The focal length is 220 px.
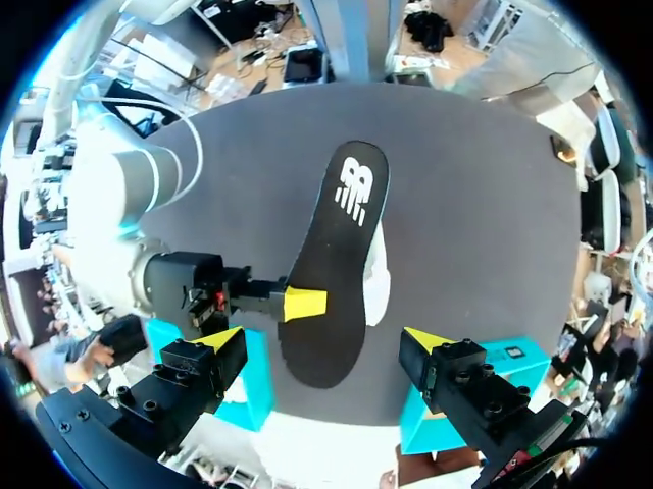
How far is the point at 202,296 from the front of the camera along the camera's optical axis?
0.159 meters

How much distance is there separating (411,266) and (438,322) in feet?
0.519

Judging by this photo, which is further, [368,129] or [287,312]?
[368,129]

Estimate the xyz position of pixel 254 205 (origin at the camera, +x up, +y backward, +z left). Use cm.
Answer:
(10.6, -49.0, 16.7)

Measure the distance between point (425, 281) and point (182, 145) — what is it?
786 mm

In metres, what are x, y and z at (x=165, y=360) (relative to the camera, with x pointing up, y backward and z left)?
(-0.045, -0.061, 0.064)

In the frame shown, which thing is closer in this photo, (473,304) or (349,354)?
(349,354)

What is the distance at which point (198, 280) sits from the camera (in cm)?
17.1

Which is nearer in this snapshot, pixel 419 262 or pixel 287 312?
pixel 287 312

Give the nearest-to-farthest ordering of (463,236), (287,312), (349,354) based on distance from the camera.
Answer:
(287,312) < (349,354) < (463,236)

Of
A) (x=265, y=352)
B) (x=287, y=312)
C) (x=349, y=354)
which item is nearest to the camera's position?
(x=287, y=312)

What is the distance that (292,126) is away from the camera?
0.450 m

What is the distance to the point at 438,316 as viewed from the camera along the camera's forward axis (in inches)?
17.28

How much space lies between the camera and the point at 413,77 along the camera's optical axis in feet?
2.381

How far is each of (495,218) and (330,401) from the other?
0.662m

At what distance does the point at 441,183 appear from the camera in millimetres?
407

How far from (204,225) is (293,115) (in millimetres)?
370

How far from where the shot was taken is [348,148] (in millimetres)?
178

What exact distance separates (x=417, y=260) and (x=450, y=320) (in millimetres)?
177

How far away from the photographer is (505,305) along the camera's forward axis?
15.69 inches

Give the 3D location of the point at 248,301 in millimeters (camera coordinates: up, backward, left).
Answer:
(-44, -172, 65)

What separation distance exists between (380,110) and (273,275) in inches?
18.25

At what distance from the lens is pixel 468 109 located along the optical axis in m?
0.362
